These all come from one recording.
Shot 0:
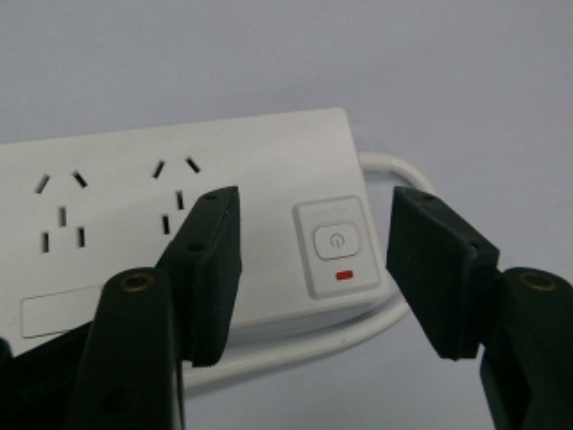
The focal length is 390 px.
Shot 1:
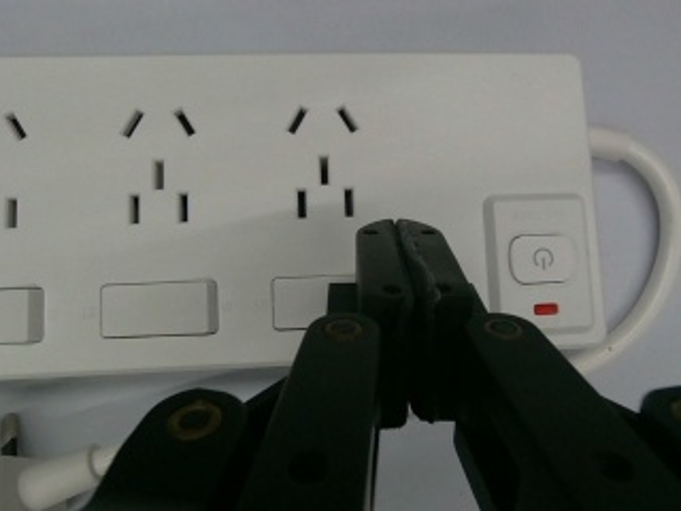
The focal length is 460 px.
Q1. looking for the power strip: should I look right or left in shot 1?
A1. left

